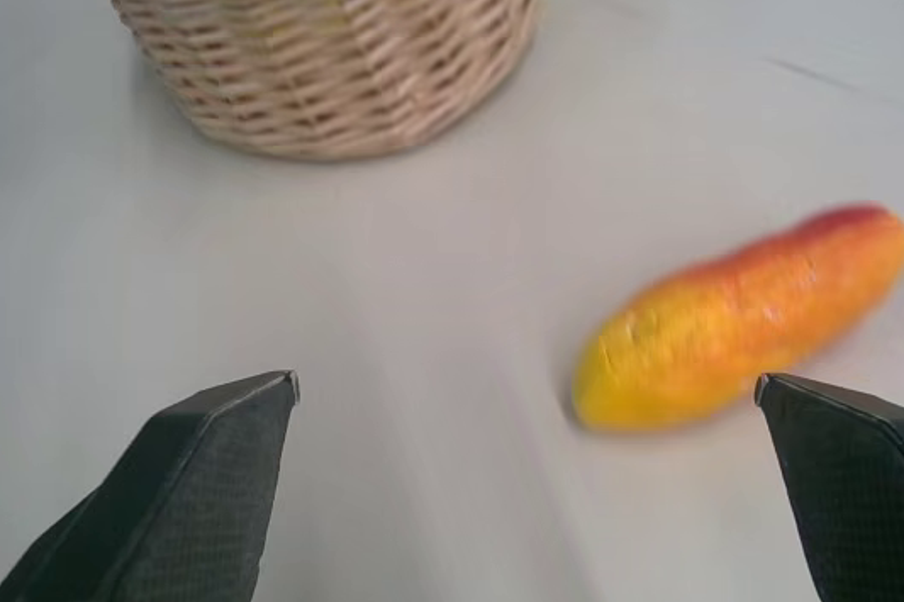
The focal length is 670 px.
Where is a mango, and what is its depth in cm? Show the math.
Pixel: (743, 316)
Endpoints: (574, 410), (902, 223)
Apparent span = √((902 − 574)² + (410 − 223)²) = 378 px
True span ≈ 11.9 cm
Distance from the camera = focal length × true span ÷ apparent span = 670 × 11.9 ÷ 378 = 21.1 cm
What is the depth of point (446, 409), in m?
0.239
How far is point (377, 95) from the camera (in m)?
0.284
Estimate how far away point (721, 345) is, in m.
0.205
